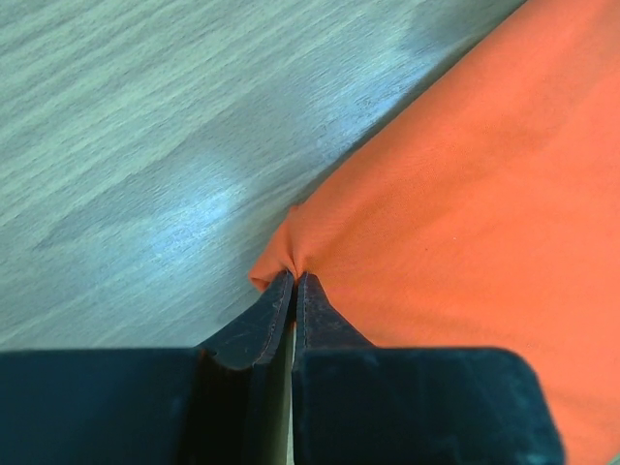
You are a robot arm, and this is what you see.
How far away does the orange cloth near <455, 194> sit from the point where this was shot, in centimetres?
It's about 17.6 cm away.
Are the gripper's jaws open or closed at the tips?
closed
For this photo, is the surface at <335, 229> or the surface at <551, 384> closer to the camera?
The surface at <335, 229>, it seems.
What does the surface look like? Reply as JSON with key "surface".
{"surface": "greyish-green with a wood grain pattern"}
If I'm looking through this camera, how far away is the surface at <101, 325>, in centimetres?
Maybe 17.8 cm.
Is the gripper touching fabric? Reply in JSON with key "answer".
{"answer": "yes"}
